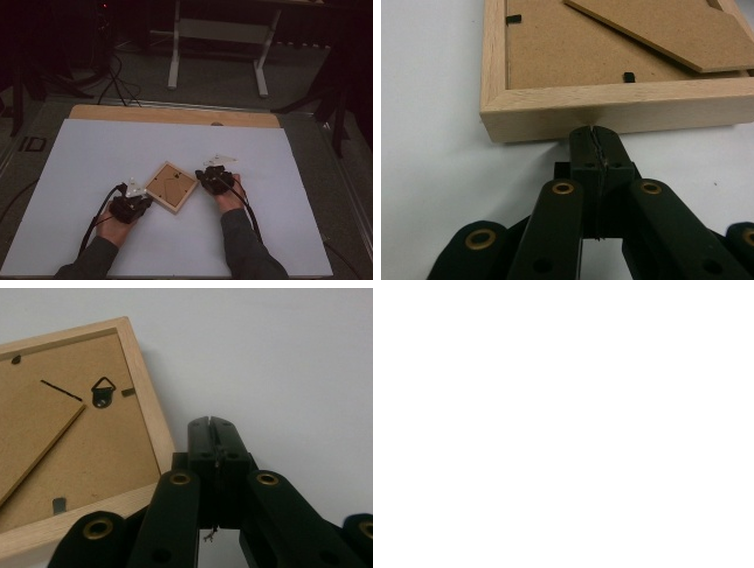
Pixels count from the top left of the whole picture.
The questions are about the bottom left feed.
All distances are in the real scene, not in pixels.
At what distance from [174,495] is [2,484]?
0.263 feet

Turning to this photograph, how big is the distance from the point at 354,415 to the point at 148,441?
0.123 metres

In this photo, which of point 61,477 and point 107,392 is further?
point 107,392

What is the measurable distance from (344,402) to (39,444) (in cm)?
17.0

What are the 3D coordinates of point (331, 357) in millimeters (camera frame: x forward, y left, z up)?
(177, -101, 49)

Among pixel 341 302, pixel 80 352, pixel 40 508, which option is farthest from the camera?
pixel 341 302

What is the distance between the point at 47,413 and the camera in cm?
12.0

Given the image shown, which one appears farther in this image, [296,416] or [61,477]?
[296,416]

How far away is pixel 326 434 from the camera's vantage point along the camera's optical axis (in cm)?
14.4

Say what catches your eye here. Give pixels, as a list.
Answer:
- hanger ring (103, 393)

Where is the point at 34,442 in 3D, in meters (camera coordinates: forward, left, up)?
(0.110, 0.067, -0.006)

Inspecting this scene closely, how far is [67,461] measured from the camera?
0.355 ft

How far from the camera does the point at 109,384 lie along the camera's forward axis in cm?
13.1

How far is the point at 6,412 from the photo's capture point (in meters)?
0.120

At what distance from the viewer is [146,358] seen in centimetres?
17.9

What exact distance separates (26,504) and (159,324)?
0.156 meters

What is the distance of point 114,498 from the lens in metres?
0.098

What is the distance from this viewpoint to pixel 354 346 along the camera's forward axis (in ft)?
0.599
